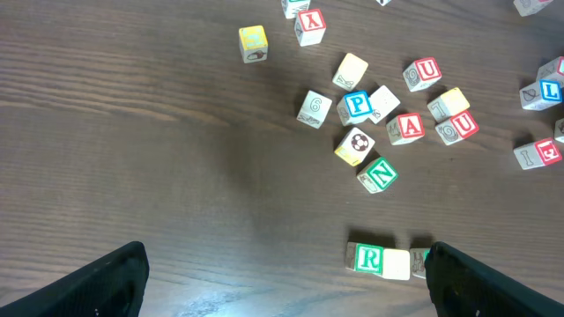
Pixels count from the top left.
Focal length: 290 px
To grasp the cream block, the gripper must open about 0.03m.
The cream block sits 0.30m from the camera.
